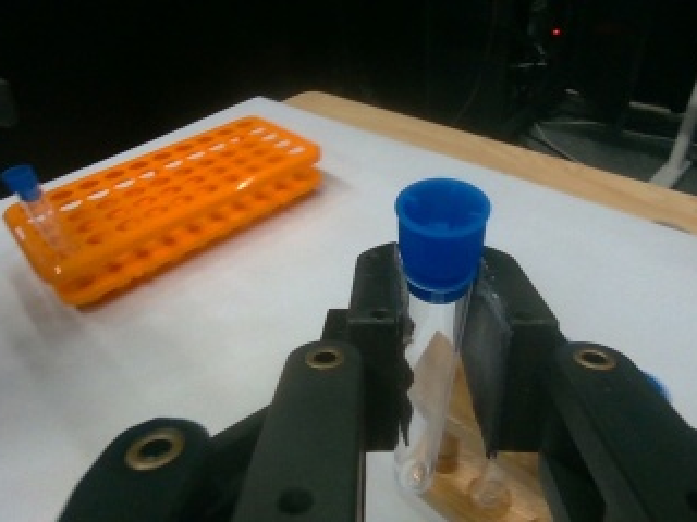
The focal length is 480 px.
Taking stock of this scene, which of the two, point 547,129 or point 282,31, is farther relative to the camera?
point 547,129

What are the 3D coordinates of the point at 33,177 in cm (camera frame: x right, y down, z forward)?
(-19.4, -5.2, 30.7)

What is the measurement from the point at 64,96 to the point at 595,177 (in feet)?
3.46

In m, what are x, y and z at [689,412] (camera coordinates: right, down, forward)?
(0.190, 0.084, 0.248)

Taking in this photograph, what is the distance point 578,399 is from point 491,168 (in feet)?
1.59

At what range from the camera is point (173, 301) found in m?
0.37

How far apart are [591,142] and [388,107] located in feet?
2.65

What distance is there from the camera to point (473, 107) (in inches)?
63.59

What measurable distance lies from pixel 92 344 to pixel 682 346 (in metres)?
0.39

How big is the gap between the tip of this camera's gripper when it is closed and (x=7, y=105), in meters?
0.27

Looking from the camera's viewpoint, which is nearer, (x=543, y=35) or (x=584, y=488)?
(x=584, y=488)

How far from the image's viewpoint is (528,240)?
37.9cm

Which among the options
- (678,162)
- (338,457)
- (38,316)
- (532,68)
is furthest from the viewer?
(532,68)

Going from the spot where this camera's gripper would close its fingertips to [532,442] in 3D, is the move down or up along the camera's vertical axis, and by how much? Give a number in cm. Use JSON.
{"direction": "down", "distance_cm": 2.5}

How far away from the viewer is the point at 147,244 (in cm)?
38.8

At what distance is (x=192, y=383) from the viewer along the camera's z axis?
0.31 m

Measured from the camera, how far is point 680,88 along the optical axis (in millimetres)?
1757

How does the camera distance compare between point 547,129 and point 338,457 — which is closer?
point 338,457

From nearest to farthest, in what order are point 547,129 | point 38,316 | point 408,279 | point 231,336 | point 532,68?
point 408,279, point 231,336, point 38,316, point 532,68, point 547,129

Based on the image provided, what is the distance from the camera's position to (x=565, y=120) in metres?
1.94

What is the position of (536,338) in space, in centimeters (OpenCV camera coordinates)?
(2.9, 1.2, 7.1)

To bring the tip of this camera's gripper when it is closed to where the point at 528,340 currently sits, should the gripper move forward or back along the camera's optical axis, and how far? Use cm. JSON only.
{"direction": "back", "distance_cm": 4.0}

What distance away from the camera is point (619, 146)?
1.74 m

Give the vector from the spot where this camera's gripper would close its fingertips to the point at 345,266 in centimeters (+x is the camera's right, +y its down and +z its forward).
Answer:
(-1.9, -0.2, 26.8)

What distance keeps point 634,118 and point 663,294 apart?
197.1cm

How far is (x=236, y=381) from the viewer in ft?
1.00

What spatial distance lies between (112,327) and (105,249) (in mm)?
57
